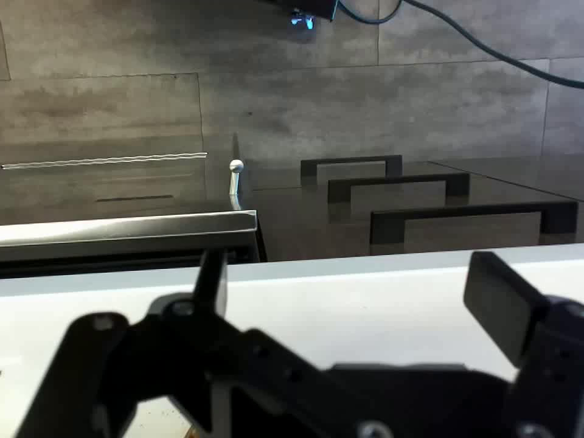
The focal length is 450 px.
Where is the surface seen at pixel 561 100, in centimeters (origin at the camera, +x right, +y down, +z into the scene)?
(70.0, -30.9, 121.8)

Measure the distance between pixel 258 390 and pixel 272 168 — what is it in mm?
1105

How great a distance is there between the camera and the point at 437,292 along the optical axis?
35.4cm

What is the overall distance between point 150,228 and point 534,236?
0.39 meters

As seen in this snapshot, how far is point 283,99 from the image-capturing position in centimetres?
113.7

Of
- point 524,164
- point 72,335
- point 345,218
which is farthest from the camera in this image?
point 524,164

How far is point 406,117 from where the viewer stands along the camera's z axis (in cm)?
118.6

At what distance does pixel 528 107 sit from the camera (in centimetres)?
121.2

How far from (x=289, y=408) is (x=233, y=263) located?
12.43 inches

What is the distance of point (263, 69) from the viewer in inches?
43.82

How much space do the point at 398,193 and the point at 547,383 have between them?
0.63 metres

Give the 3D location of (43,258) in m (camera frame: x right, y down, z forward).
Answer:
(-0.209, 0.034, 0.363)

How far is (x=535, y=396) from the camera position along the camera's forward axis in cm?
8.0

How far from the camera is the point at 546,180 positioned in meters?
0.79

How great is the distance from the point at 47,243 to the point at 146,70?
0.84m

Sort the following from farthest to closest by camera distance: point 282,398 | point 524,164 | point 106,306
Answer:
point 524,164 > point 106,306 > point 282,398

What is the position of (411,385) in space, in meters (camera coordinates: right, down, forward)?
(0.024, 0.034, 0.093)

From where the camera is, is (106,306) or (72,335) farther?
(106,306)

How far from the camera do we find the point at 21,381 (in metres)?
0.33

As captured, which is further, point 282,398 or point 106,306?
point 106,306

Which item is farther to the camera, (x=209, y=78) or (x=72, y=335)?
(x=209, y=78)

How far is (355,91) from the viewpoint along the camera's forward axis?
115.4 cm

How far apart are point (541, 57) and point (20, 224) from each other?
49.56 inches
